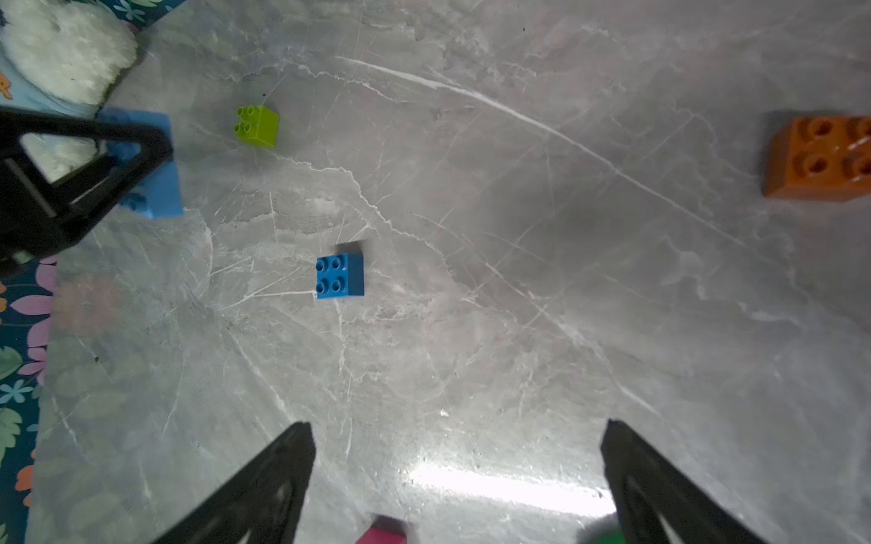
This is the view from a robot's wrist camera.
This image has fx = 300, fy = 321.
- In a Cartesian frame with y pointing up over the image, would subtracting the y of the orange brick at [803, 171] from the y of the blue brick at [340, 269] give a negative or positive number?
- Negative.
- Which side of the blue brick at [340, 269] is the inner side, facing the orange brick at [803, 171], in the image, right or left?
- Right.
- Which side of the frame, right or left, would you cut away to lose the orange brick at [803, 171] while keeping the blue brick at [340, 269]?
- Right.
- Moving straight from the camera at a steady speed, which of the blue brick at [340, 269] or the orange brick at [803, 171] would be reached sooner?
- The orange brick.
